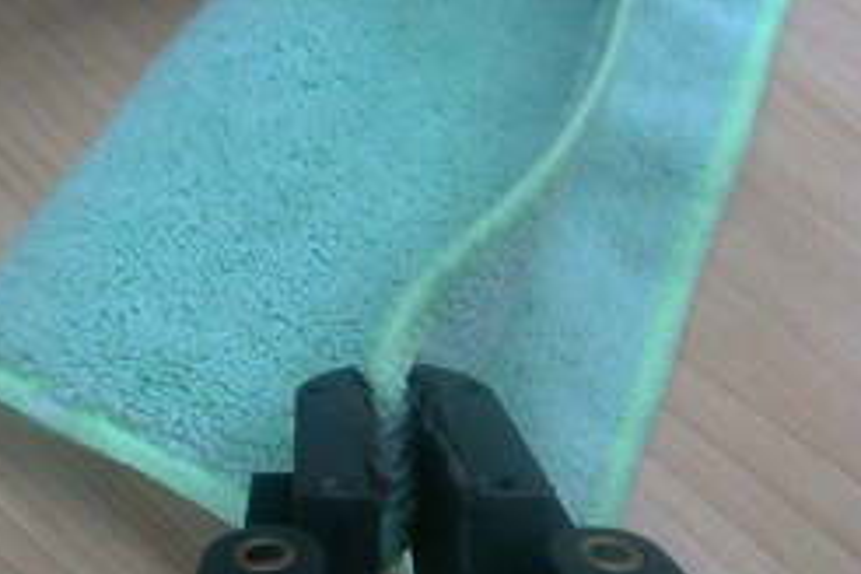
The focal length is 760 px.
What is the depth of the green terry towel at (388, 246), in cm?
16.6
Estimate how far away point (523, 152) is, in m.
0.176
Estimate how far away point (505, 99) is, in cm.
18.3
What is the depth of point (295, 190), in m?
0.170
